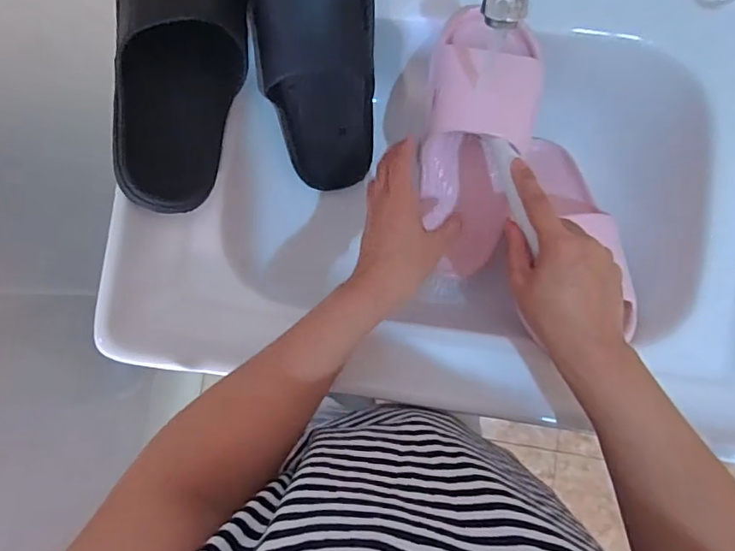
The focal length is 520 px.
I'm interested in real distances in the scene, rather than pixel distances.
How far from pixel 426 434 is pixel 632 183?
373 millimetres

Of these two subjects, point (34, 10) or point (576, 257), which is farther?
point (34, 10)

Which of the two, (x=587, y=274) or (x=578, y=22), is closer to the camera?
(x=587, y=274)

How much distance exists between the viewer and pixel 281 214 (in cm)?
55.6

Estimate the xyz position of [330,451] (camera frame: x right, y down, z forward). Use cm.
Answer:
(-2.6, 11.5, 34.5)

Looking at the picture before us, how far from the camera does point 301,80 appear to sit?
1.695 ft

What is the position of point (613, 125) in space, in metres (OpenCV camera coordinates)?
(0.262, -0.163, 0.578)

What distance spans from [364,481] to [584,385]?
177 millimetres

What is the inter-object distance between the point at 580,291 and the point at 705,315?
0.639 ft

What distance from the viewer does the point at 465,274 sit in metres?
0.550

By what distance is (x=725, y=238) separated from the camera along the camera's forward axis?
495 mm

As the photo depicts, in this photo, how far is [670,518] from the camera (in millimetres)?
351

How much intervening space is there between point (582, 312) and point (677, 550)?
0.508 feet

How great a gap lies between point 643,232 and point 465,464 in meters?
0.365

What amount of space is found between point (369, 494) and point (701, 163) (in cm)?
43.9

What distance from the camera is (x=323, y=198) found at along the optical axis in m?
0.610

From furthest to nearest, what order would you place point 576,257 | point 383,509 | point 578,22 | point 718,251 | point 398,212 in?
point 578,22
point 718,251
point 398,212
point 576,257
point 383,509

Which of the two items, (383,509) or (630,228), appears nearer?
(383,509)

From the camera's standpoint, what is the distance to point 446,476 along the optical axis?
32.3 centimetres

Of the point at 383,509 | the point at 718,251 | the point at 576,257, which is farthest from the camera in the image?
the point at 718,251

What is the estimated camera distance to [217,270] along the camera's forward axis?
498 mm

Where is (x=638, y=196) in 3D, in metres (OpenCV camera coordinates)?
(0.282, -0.085, 0.572)

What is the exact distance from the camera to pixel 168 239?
48.3 centimetres
